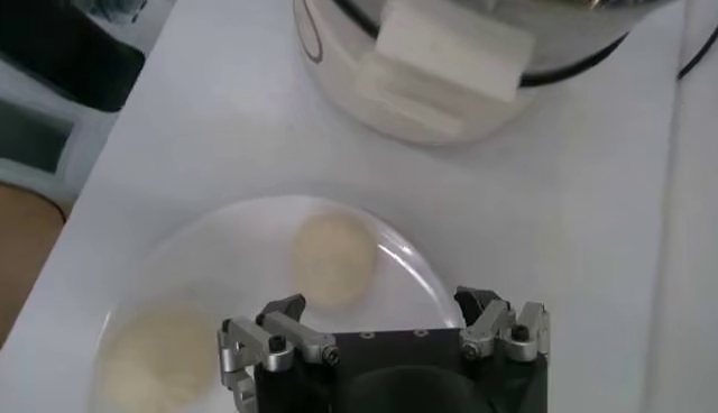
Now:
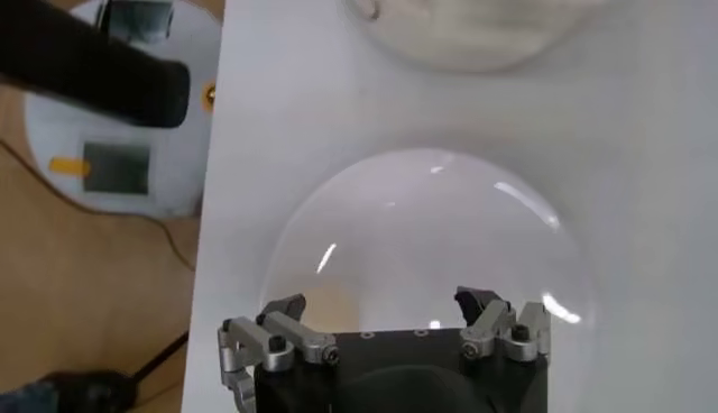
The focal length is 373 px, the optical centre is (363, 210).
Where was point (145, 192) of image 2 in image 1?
[51, 169]
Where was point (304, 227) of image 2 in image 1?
[182, 250]
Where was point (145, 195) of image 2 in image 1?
[50, 172]
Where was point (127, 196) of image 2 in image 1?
[26, 168]
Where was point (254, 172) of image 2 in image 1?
[149, 177]
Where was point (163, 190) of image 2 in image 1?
[72, 173]
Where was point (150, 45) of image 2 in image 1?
[112, 23]
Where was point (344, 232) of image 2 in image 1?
[227, 267]
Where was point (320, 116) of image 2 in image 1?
[240, 140]
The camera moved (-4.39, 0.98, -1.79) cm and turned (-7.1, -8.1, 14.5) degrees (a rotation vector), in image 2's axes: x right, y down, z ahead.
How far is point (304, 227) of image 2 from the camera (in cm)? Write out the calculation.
In image 1: (182, 250)
Lens distortion: small
Without the rotation = (182, 250) rotated by (7.1, 8.1, -14.5) degrees = (253, 238)
Shift in x = 253 - 304 = -51 px
Pixels from centre = 253 - 363 = -110 px
Depth = (focal length * move right - pixels from centre * move ahead) / shift = (373 * (-4.39) - (-110) * (-1.79)) / (-51) = (-1637.47 - 196.9) / (-51) = -1834.37 / (-51) = 36.0 cm
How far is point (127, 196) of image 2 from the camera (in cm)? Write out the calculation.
In image 1: (26, 168)
Lens distortion: small
Without the rotation = (26, 168) rotated by (7.1, 8.1, -14.5) degrees = (104, 200)
Shift in x = 104 - 127 = -23 px
Pixels from centre = 104 - 363 = -259 px
Depth = (focal length * move right - pixels from centre * move ahead) / shift = (373 * (-4.39) - (-259) * (-1.79)) / (-23) = (-1637.47 - 463.61) / (-23) = -2101.08 / (-23) = 91.4 cm
